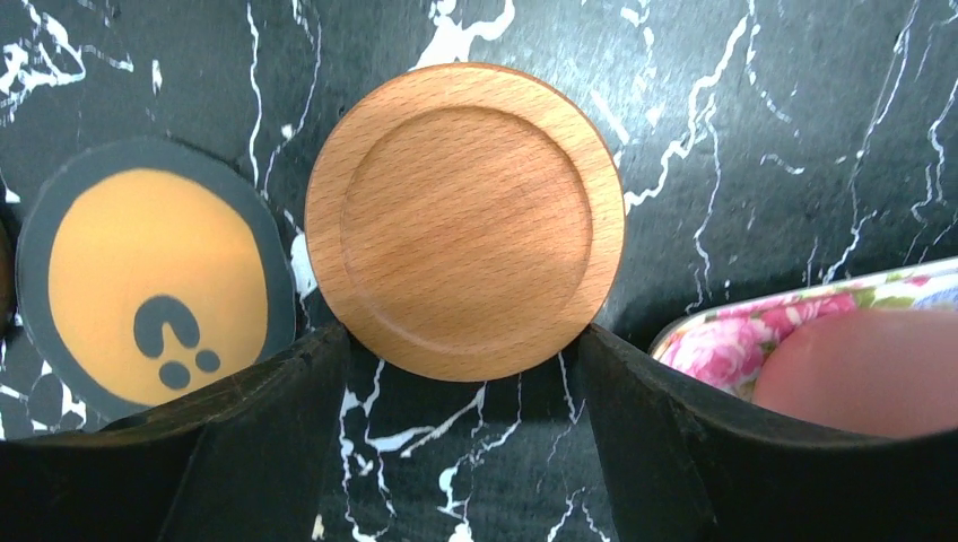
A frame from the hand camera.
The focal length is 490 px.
### If the pink cup were pushed directly toward the centre of the photo, which way would it move in the image, right or left?
Options: right | left
left

### If the camera pans right, will the pink cup drift toward the middle of the frame?
Options: yes | no
yes

### With x growing to the right, is centre_x minus the yellow-orange coaster located at 155,291's x greater than zero?
Options: no | yes
yes

